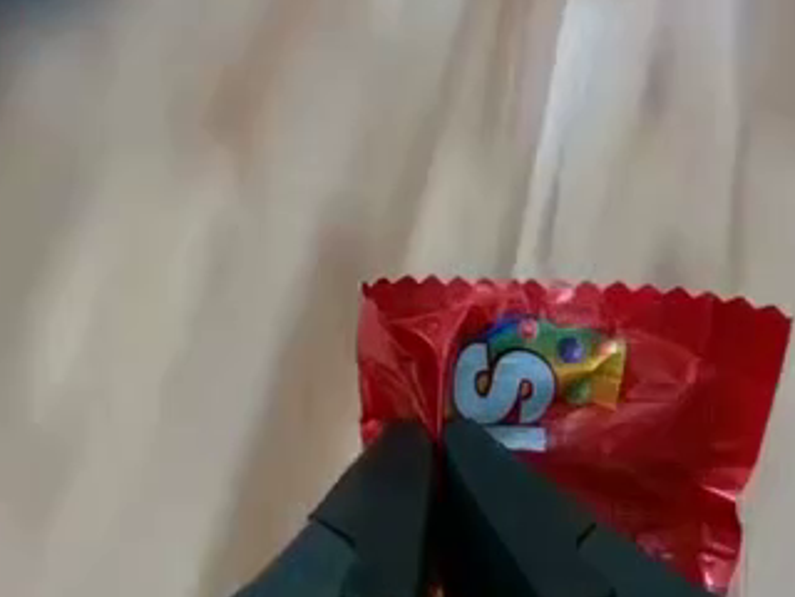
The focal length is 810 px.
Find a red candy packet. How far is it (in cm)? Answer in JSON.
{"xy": [614, 376], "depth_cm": 11.6}
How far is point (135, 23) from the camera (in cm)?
43.5
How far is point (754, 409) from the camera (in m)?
0.117
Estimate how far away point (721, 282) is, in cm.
34.7
